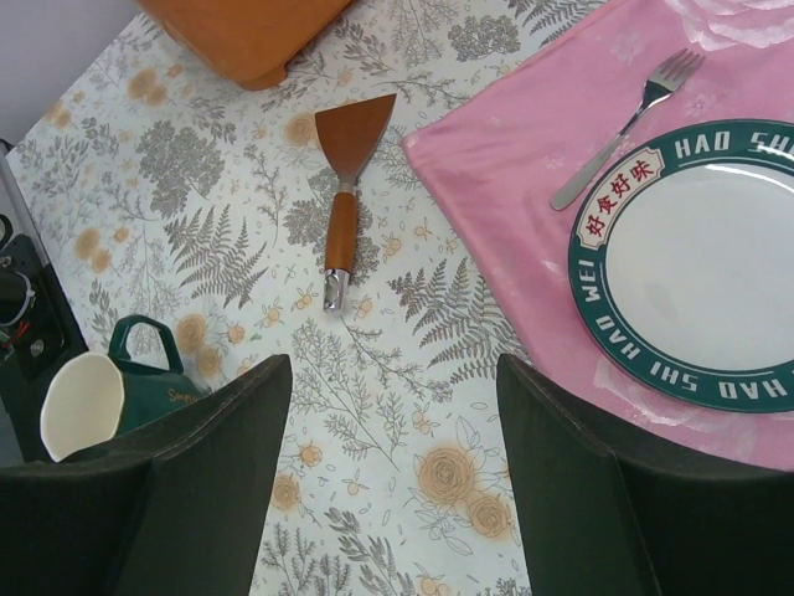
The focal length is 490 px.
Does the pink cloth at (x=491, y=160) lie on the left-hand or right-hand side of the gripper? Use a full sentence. For alignment with the pink cloth at (x=491, y=160), the direction of travel is right.
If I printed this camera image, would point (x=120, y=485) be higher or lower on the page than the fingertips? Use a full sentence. Point (x=120, y=485) is lower in the camera image.
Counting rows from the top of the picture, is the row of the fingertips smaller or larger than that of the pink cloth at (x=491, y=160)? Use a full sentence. The row number is larger for the fingertips.
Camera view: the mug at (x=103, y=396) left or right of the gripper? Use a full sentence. Compared with the jaws, the mug at (x=103, y=396) is off to the left.
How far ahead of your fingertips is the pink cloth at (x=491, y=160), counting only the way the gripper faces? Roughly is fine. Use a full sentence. The forward distance from the fingertips along the approach axis to the pink cloth at (x=491, y=160) is 27 cm.
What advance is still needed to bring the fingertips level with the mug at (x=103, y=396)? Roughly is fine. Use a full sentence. Along the gripper's pointing direction, the mug at (x=103, y=396) lies ahead of the fingertips by 10 cm.
